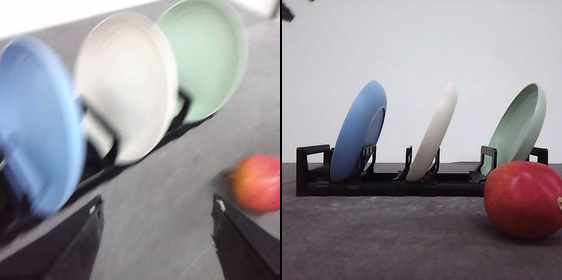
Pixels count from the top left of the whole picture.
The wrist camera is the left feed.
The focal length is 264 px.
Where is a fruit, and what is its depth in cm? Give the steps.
Position in the image: (262, 183)
Endpoints: (255, 154), (269, 212)
Size in the image = sqrt((269 - 255)**2 + (212 - 154)**2) = 60 px
Physical size ~ 8.0 cm
Distance = focal length * physical size / size in the image = 264 * 8.0 / 60 = 35.2 cm
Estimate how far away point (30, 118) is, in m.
0.367
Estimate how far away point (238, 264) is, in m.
0.095
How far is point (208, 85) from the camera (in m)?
0.463
